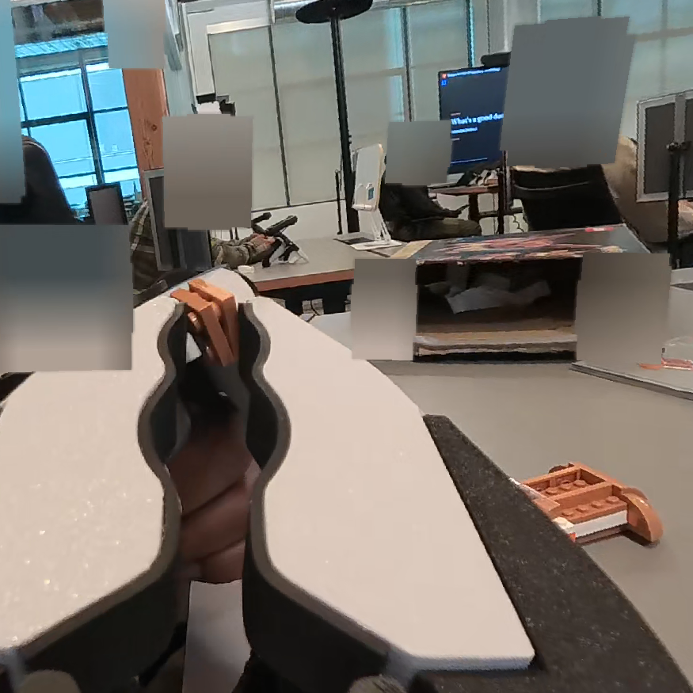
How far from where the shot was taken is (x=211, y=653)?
0.251 meters

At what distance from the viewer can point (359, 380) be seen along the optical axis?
10.5 cm

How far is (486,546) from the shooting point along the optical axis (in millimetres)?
80

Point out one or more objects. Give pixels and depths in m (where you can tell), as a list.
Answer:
- cardboard box (496, 307)
- orange-brown lego plate (211, 322): 0.138 m
- brown lego subassembly (591, 502): 0.326 m

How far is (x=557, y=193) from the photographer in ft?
7.929

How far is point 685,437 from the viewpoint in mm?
435

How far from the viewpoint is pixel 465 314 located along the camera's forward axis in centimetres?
80.4

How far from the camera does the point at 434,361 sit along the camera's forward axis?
0.627 m

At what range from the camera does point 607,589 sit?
0.257ft
